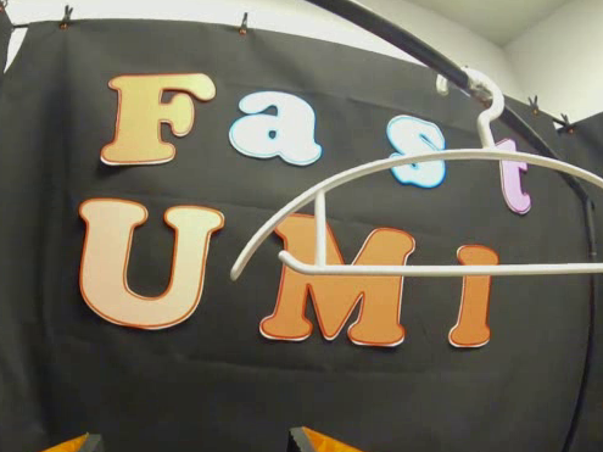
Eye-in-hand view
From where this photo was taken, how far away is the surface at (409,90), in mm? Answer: Approximately 1156mm.
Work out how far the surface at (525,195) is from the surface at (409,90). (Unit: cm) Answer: ~50.3cm
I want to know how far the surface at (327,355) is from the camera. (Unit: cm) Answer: Close to 88.7cm.
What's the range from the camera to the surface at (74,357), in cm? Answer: It's about 75.9cm away.
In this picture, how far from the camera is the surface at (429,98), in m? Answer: 1.164m.
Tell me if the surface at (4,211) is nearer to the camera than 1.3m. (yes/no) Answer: yes
